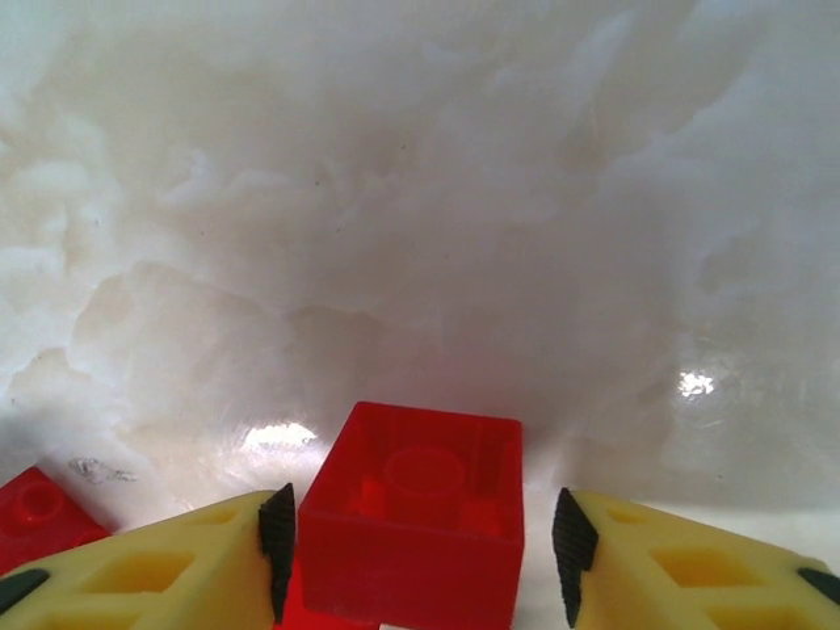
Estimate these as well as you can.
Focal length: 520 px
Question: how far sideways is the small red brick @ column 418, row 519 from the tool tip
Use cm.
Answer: left: 0.1 cm

